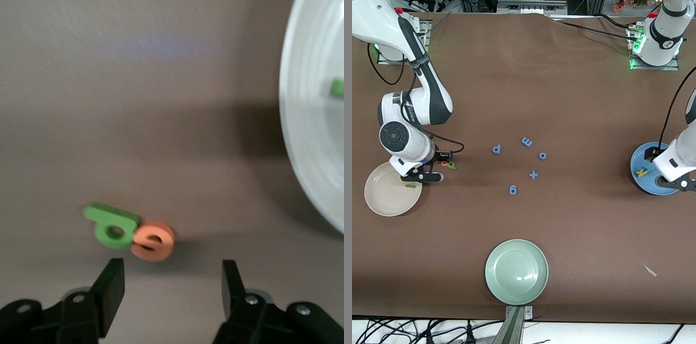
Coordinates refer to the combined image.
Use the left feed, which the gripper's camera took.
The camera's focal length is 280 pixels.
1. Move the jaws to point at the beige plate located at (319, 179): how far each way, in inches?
3.1 to the right and 2.3 up
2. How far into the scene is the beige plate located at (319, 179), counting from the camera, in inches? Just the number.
5.7
